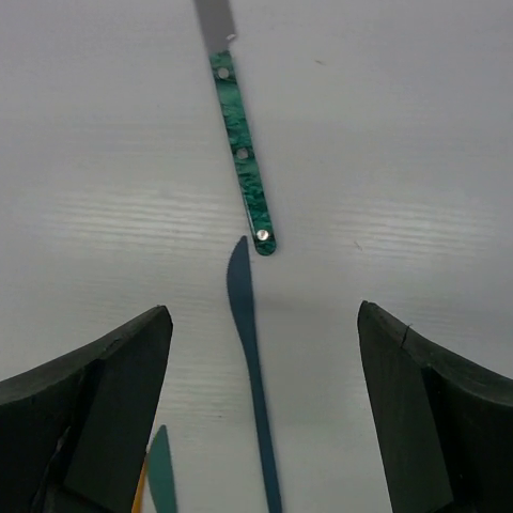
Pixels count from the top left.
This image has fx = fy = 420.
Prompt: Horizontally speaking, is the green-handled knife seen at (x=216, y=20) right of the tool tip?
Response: No.

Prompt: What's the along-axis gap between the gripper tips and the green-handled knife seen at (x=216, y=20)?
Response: Approx. 18 cm.

